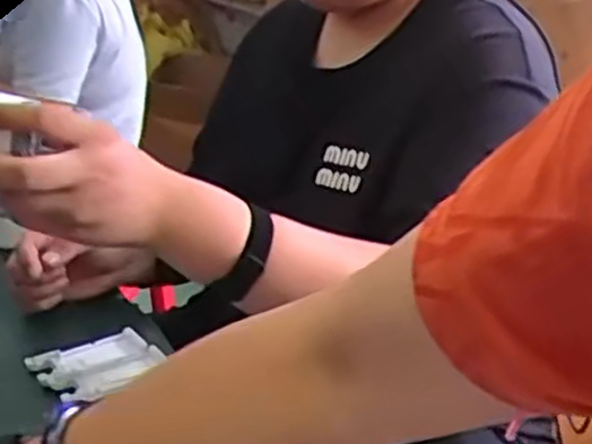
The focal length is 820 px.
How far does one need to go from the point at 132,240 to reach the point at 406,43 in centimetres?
46.5

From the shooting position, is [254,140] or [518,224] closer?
[518,224]

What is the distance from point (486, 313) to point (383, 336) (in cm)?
7.7

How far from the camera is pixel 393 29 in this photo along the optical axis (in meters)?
0.910

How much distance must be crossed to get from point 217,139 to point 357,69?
0.189m

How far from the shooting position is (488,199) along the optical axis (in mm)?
267

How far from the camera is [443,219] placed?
0.286 metres

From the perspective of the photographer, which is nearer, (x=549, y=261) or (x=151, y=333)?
(x=549, y=261)

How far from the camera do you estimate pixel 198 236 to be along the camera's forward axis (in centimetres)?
62.4

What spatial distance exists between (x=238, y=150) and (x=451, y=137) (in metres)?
0.263

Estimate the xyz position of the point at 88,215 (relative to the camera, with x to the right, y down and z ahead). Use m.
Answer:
(-0.143, -0.005, 0.570)

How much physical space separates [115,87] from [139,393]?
1.130 m

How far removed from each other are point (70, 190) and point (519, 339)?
0.370 meters

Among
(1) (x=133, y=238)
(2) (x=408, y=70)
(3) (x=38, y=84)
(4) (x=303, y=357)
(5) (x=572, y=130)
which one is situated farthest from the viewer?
(3) (x=38, y=84)

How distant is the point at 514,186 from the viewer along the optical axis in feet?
0.848

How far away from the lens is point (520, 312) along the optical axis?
25.8 cm

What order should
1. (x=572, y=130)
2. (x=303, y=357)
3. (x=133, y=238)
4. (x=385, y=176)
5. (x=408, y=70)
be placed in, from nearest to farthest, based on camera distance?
1. (x=572, y=130)
2. (x=303, y=357)
3. (x=133, y=238)
4. (x=385, y=176)
5. (x=408, y=70)

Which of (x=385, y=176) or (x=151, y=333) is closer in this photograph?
(x=151, y=333)

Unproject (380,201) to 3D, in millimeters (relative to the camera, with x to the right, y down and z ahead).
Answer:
(92, -22, 893)

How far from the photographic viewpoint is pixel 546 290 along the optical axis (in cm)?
25.1

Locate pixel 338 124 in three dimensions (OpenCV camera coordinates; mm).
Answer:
(52, -119, 1014)

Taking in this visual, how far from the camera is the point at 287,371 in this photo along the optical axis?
35.5 centimetres

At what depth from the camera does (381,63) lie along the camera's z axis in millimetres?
951
